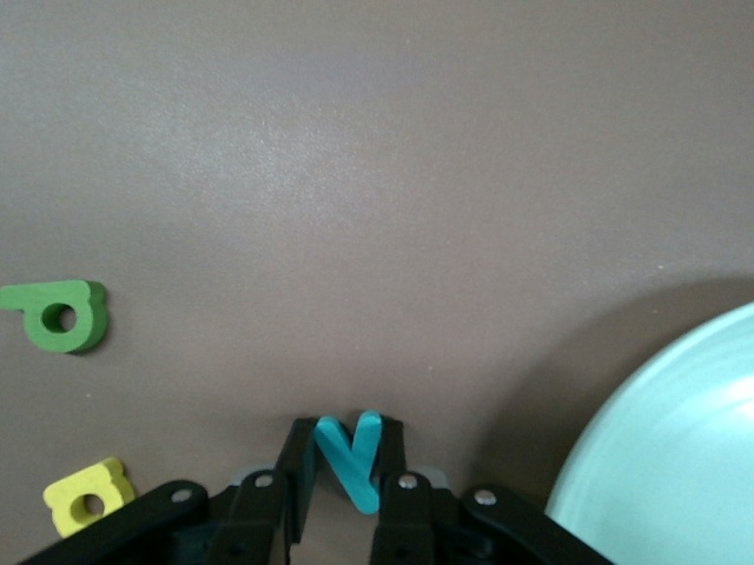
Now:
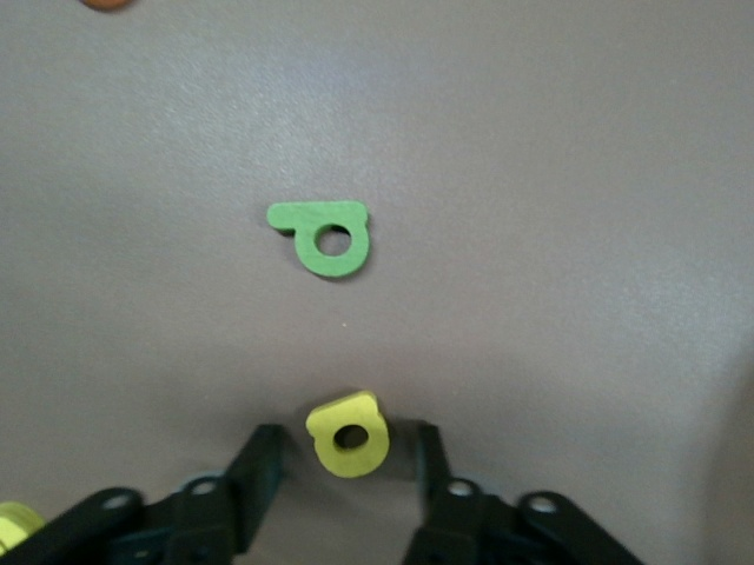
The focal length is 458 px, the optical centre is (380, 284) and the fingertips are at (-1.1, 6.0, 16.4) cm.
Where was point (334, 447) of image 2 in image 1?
[72, 517]
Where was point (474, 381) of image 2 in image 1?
[217, 442]
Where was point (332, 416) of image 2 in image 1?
[69, 486]
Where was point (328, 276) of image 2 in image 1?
[59, 351]
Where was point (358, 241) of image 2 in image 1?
[83, 318]
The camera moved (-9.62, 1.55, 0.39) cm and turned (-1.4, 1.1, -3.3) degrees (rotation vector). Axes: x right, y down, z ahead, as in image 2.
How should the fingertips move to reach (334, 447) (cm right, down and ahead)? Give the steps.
In image 1: (72, 517)
Lens distortion: small
With the camera's turn undone = (72, 517) rotated by (1.4, -1.1, 3.3) degrees = (50, 488)
Disparity in x = 50 − 334 = -284 px
Pixels from centre = 50 − 380 = -330 px
Depth = (focal length × move right − pixels from centre × move ahead) / disparity = (458 × (-9.62) − (-330) × 0.39) / (-284) = (-4405.96 − (-128.7)) / (-284) = -4277.26 / (-284) = 15.1 cm
Right of the camera = (x − centre x) × depth / focal length = (334 − 380) × 15.1 / 458 = -1.5 cm
Down from the camera = (y − centre y) × depth / focal length = (447 − 284) × 15.1 / 458 = 5.4 cm
From the fingertips = (right, down, depth) − fingertips = (-1.5, 5.4, 15.1) − (-1.1, 6.0, 16.4) = (-0.4, -0.6, -1.3) cm
Between the fingers? yes
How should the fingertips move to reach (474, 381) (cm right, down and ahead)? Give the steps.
In image 1: (217, 442)
Lens distortion: small
With the camera's turn undone = (217, 442) rotated by (1.4, -1.1, 3.3) degrees = (200, 421)
Disparity in x = 200 − 474 = -274 px
Pixels from centre = 200 − 380 = -180 px
Depth = (focal length × move right − pixels from centre × move ahead) / disparity = (458 × (-9.62) − (-180) × 0.39) / (-274) = (-4405.96 − (-70.2)) / (-274) = -4335.76 / (-274) = 15.8 cm
Right of the camera = (x − centre x) × depth / focal length = (474 − 380) × 15.8 / 458 = 3.2 cm
Down from the camera = (y − centre y) × depth / focal length = (381 − 284) × 15.8 / 458 = 3.3 cm
From the fingertips = (right, down, depth) − fingertips = (3.2, 3.3, 15.8) − (-1.1, 6.0, 16.4) = (4.3, -2.7, -0.6) cm
Between the fingers? no
